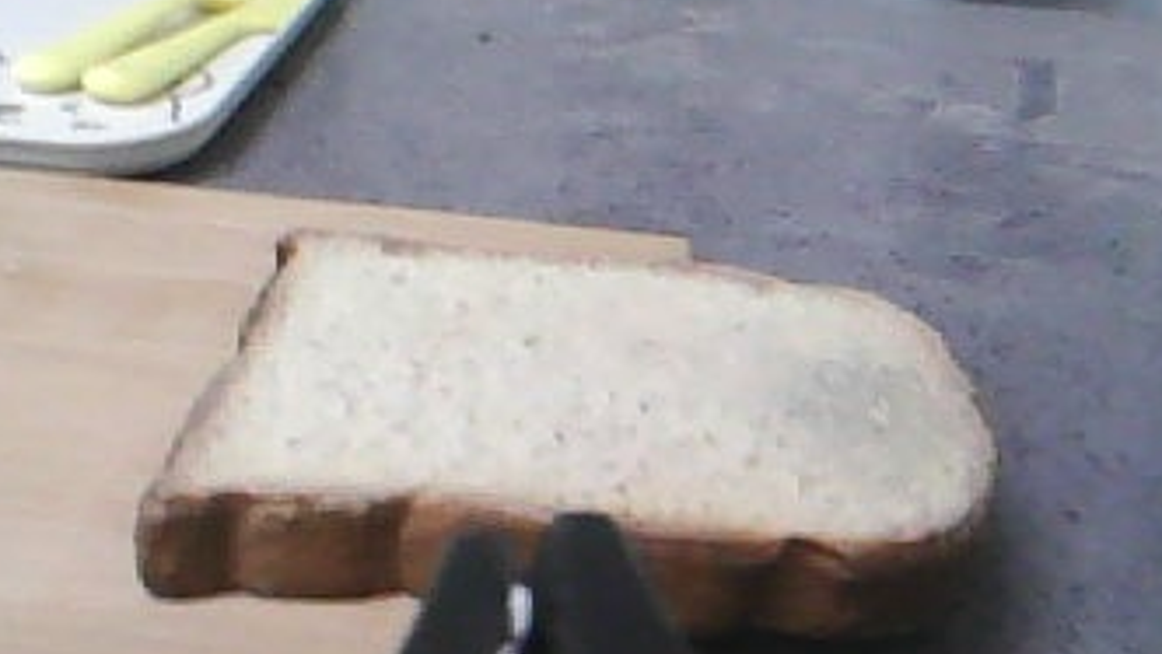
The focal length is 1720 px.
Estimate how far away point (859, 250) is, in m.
0.47
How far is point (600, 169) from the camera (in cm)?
51.8
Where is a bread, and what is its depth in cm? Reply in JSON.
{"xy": [579, 421], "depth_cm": 30.2}
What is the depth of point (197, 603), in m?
0.27
